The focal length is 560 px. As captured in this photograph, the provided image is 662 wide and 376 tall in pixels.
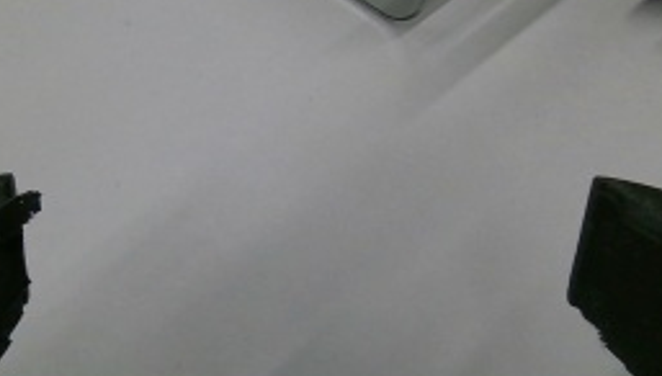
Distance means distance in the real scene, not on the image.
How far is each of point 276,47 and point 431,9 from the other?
0.173 feet

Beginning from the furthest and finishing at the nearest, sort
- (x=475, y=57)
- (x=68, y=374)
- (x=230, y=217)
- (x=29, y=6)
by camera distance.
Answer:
(x=29, y=6)
(x=475, y=57)
(x=230, y=217)
(x=68, y=374)

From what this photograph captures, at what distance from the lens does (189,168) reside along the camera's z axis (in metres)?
0.164

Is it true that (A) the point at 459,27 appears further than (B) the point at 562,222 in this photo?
Yes

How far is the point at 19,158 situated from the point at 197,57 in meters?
0.068

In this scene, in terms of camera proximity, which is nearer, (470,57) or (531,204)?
(531,204)

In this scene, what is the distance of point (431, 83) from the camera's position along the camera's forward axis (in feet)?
0.574

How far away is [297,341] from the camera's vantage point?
5.40 inches

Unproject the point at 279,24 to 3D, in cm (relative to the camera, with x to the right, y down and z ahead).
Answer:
(-1.8, -5.7, 19.2)

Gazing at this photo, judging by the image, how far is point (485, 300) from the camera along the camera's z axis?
141mm

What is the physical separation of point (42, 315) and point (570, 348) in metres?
0.132

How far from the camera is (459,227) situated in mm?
151

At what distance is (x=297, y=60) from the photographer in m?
0.183

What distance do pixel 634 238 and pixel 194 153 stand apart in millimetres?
122

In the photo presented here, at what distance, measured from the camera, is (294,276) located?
146mm

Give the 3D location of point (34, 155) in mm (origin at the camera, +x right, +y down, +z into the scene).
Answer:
(-96, -10, 170)

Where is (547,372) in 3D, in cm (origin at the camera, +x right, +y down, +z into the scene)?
(4.8, 4.1, 13.2)

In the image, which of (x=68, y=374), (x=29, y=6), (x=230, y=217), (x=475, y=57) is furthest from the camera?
(x=29, y=6)

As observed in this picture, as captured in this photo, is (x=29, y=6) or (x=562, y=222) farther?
(x=29, y=6)

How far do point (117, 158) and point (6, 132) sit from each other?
1.74 inches

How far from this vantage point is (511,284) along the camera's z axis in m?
0.143

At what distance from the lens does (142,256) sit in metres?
0.150

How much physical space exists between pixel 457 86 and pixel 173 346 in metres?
0.111
